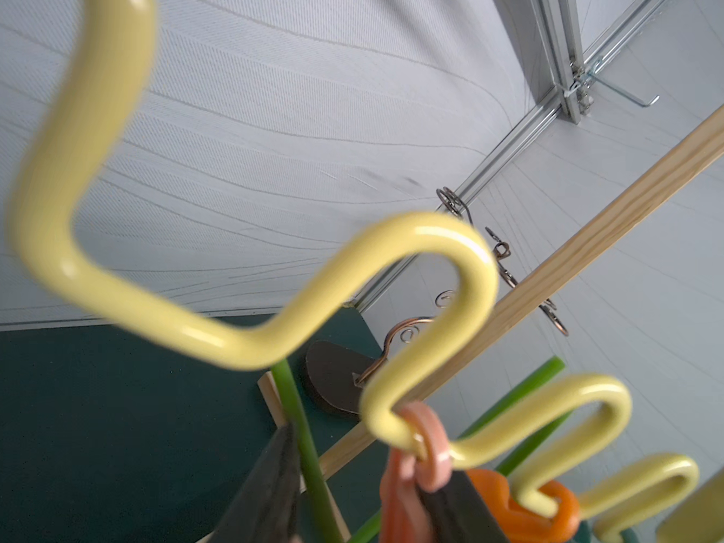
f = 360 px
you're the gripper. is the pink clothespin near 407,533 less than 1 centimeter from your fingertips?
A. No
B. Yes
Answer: A
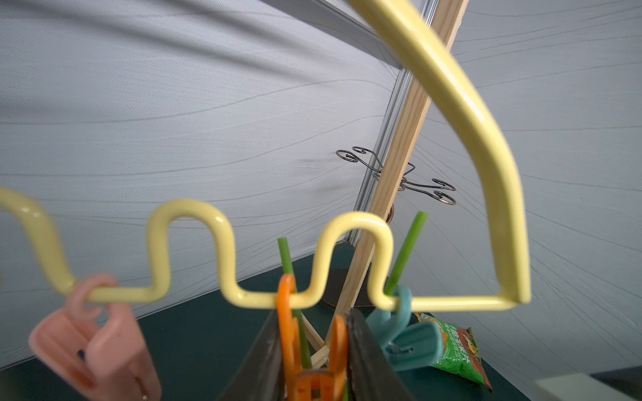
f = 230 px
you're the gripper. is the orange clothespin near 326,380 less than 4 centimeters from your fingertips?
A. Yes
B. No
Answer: A
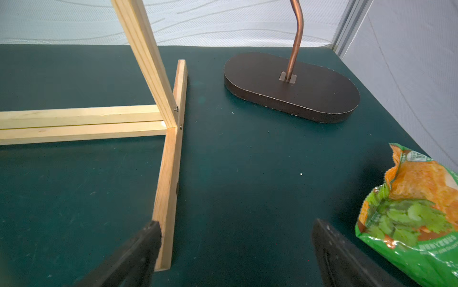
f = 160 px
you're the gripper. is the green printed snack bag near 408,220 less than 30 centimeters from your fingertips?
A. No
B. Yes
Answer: B
